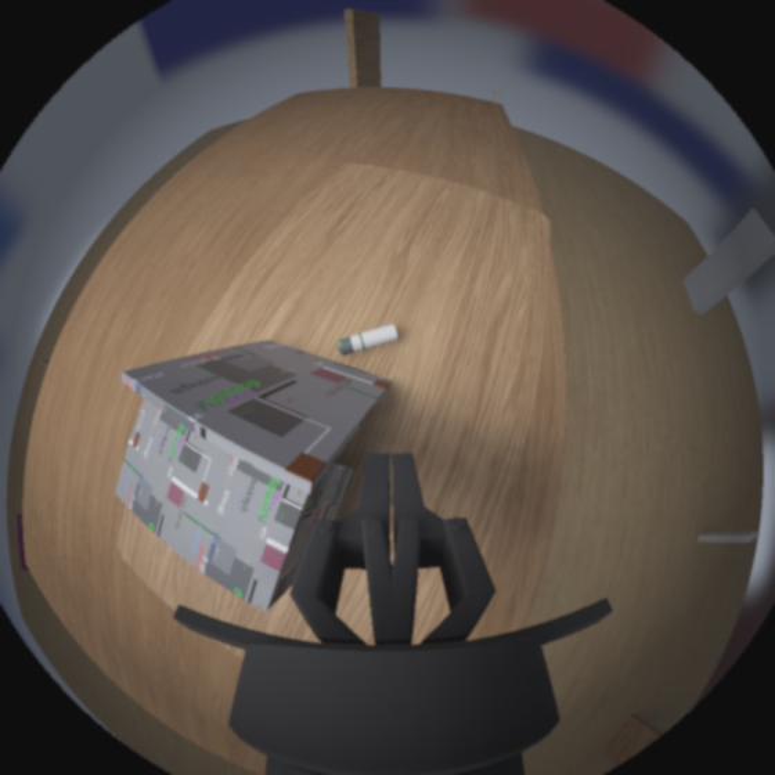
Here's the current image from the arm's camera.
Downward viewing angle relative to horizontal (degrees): 72 deg
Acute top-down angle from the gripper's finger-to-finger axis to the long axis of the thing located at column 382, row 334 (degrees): 17 deg
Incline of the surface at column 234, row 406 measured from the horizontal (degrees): 56 deg
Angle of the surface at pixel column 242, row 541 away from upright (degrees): 90 deg
